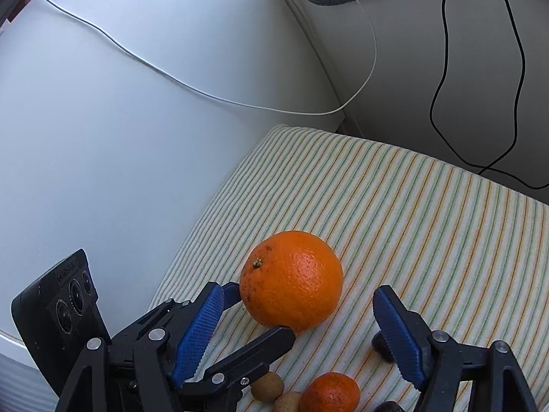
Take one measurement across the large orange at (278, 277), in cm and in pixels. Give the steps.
Real span: about 6.4 cm
Endpoints: (242, 270), (341, 290)
Apparent span = sqrt((341 - 242)^2 + (290 - 270)^2) = 101 px
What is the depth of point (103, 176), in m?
0.18
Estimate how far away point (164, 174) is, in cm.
23.6
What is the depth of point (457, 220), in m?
0.14
